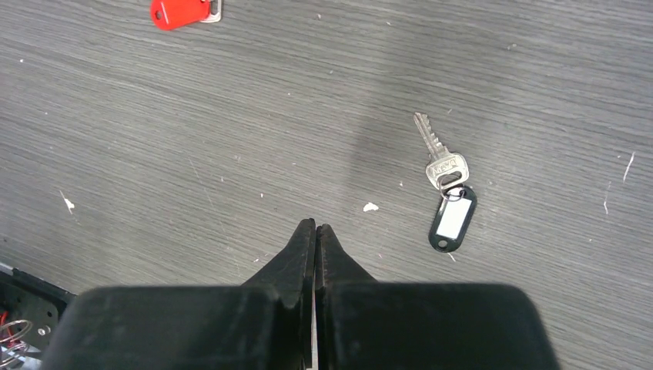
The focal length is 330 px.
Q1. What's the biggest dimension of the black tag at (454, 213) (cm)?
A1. 4.9 centimetres

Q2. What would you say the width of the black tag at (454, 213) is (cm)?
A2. 2.2 centimetres

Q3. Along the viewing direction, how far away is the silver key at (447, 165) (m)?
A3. 0.216 metres

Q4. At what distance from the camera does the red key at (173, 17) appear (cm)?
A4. 23.4 centimetres

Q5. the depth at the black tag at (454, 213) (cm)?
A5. 22.2 centimetres

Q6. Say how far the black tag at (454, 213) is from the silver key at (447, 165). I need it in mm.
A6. 33 millimetres

